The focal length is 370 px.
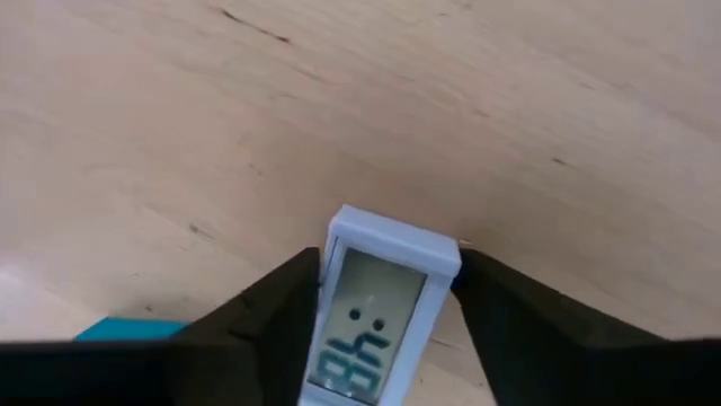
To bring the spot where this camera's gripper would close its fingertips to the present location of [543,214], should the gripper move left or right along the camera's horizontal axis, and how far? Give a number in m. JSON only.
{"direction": "right", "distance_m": 0.033}

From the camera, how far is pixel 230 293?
106 millimetres

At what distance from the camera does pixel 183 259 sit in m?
0.105

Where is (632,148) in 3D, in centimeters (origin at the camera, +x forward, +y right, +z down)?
(7.9, 6.0, -1.1)

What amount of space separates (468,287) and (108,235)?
4.07 inches

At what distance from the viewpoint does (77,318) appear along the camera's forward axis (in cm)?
11.8

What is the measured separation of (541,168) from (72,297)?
14.2 cm

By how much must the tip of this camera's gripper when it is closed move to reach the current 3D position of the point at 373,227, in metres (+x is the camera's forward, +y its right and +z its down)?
(-0.023, -0.007, -0.012)

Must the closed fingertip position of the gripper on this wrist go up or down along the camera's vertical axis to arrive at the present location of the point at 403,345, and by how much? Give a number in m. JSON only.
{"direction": "down", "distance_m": 0.019}

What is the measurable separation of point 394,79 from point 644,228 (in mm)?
67

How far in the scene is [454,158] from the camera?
8.6 cm

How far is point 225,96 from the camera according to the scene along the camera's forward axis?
0.296 feet

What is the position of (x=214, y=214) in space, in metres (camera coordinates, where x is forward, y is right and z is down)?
(0.100, -0.039, 0.004)

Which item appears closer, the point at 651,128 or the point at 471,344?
the point at 651,128

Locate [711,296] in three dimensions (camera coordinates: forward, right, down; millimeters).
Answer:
(85, 83, 23)

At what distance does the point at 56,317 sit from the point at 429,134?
13.2 cm

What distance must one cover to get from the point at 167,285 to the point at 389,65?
0.089 meters

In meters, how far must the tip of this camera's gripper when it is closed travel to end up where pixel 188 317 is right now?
0.065

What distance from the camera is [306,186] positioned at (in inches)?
3.67

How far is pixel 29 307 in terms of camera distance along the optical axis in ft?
0.392

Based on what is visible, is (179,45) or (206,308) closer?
(179,45)

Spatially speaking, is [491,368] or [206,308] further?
[206,308]

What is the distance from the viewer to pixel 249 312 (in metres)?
0.066

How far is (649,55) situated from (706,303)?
0.060 metres

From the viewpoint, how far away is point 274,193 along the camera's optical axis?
9.5cm
